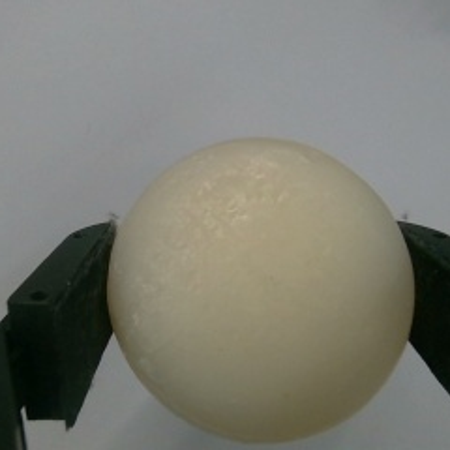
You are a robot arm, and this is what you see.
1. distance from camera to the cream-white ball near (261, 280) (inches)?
Maybe 2.9 in.
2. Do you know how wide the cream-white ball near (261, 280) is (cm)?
Close to 6.1 cm.
